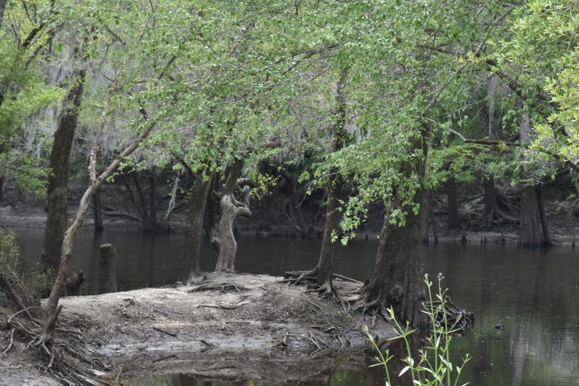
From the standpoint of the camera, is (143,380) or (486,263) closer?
(143,380)

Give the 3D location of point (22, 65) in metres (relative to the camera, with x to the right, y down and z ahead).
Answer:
(-5.90, -2.84, 23.12)

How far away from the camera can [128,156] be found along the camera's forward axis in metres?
16.2

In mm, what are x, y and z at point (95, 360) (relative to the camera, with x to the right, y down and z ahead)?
(-3643, 3168, 19413)

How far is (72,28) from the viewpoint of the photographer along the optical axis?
2292 centimetres

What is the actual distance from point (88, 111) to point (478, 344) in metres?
11.3

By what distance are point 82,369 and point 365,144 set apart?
740 cm

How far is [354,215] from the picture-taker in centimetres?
1464

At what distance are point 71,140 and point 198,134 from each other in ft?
36.5

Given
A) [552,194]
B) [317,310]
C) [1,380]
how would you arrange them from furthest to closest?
1. [552,194]
2. [317,310]
3. [1,380]

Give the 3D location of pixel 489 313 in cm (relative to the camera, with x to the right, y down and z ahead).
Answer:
(561, 338, 2778)

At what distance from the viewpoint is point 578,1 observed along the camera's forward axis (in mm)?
8900

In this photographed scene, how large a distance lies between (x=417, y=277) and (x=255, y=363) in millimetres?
5741

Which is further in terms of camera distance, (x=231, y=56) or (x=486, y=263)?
(x=486, y=263)

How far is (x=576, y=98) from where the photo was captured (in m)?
9.28

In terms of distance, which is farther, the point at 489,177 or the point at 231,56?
the point at 489,177

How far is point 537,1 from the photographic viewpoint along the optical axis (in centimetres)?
963

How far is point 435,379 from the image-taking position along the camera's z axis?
5.27 m

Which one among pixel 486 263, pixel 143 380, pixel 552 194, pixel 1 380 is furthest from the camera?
pixel 552 194

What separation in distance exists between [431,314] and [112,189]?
59485mm

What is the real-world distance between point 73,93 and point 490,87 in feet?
30.2

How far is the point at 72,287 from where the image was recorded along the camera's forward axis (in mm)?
24768

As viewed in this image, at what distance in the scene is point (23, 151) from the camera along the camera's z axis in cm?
3289
